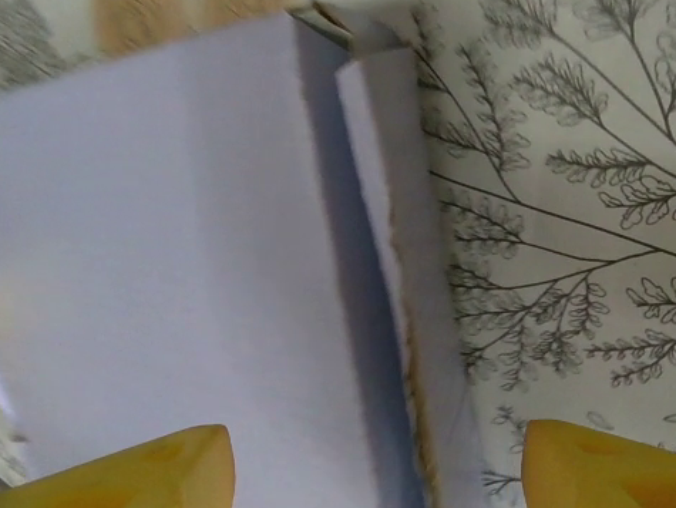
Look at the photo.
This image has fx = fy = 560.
Q: Give me the depth of the surface at x=598, y=507. Tell me briefly.
A: Roughly 6.3 cm from the viewpoint.
Q: Given the surface at x=673, y=471 and the surface at x=513, y=356, return the one closer to the camera. Tell me briefly.
A: The surface at x=673, y=471, I think.
Q: Can you tell how far the surface at x=69, y=16 is from the camera? Tell me briefly.
A: Looks like 17.3 cm.
Q: How far from the surface at x=673, y=471 is the surface at x=557, y=370? Tell me briefly.
A: roughly 5.0 cm
Q: Let me know the depth of the surface at x=557, y=370. Tell me briefly.
A: About 11.9 cm.
Q: Depth estimate for the surface at x=236, y=303, please. Tell me briefly.
A: 12.7 cm from the camera.
Q: What's the camera depth reading for the surface at x=628, y=399? Tell me briefly.
A: Depth: 11.2 cm.
